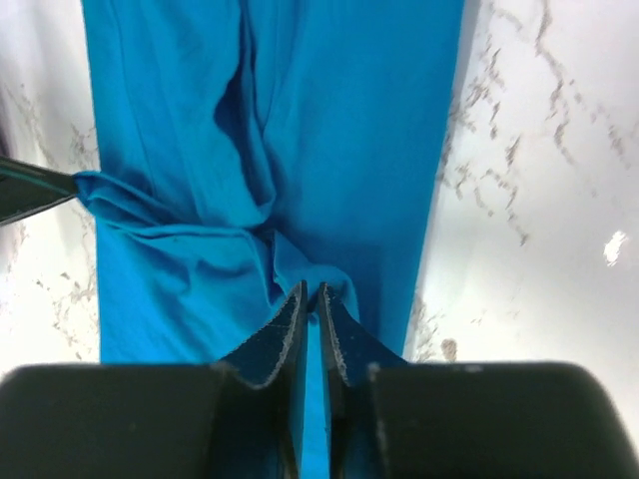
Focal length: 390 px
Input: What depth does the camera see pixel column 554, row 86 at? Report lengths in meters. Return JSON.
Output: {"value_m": 0.135}
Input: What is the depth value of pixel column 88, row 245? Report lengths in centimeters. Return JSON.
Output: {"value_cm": 33.2}
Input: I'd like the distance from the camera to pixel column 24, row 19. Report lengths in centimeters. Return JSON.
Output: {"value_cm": 29.8}
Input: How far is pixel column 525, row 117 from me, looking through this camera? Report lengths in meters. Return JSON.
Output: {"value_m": 0.141}
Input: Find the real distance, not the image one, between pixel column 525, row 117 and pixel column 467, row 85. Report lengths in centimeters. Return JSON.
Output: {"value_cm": 2.5}
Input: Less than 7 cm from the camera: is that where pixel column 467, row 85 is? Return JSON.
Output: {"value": false}
